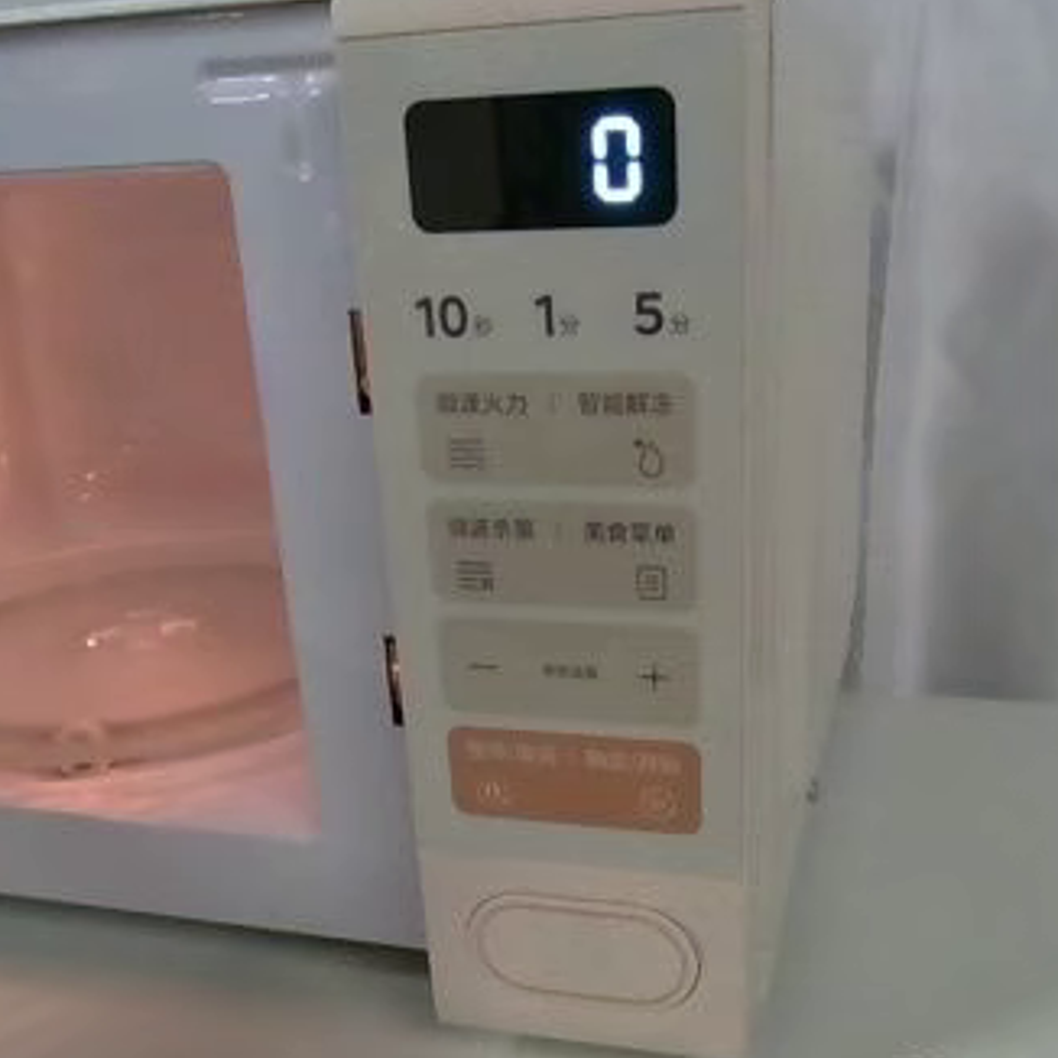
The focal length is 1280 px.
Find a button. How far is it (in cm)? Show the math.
Location: (582, 959)
Edges: (473, 935), (698, 965)
Size in pixels = √((698 - 473)² + (965 - 935)²) = 227 px
Physical size ≈ 5.6 cm
Distance from the camera = focal length × physical size / size in pixels = 1280 × 5.6 / 227 = 31.6 cm
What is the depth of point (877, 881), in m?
0.410
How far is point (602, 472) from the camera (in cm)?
26.1
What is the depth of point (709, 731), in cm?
27.8
